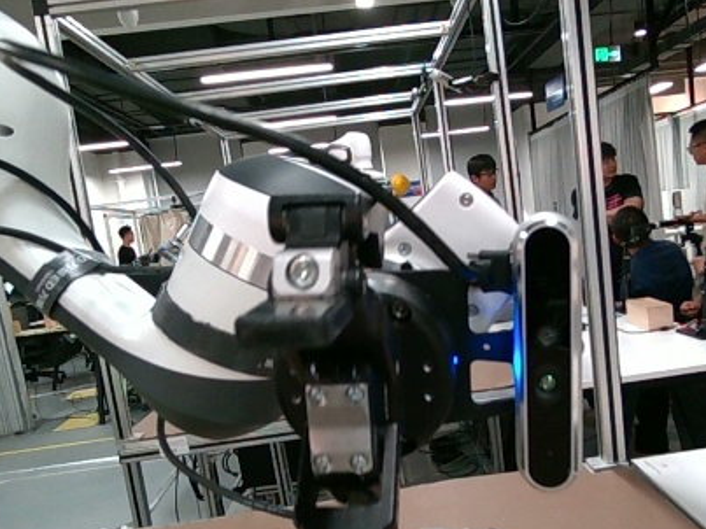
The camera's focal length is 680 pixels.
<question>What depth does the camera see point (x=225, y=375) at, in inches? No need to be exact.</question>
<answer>Somewhere near 13 inches.</answer>
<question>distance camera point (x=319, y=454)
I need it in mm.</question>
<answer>230 millimetres from the camera.</answer>
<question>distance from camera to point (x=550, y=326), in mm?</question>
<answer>Its depth is about 256 millimetres.</answer>
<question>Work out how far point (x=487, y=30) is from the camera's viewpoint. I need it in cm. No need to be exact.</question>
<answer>188 centimetres from the camera.</answer>
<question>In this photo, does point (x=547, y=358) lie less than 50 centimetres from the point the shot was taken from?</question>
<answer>yes</answer>
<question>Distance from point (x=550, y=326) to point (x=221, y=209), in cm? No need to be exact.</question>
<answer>approx 16 centimetres</answer>
